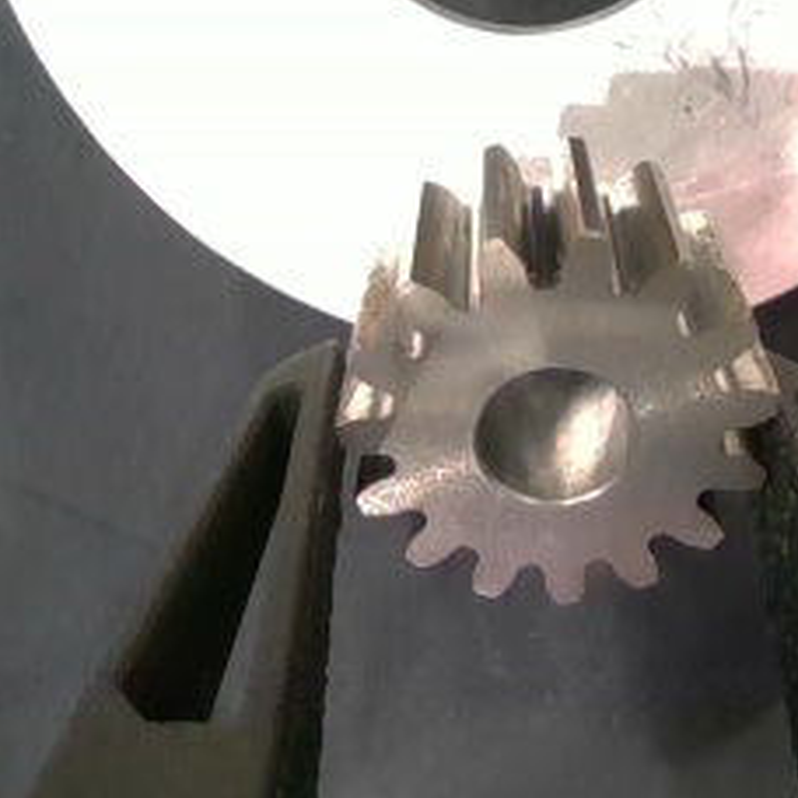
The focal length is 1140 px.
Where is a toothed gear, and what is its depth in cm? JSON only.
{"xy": [642, 386], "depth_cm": 10.5}
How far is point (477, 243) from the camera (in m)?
0.115
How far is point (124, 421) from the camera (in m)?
0.180
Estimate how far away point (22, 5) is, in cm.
14.3
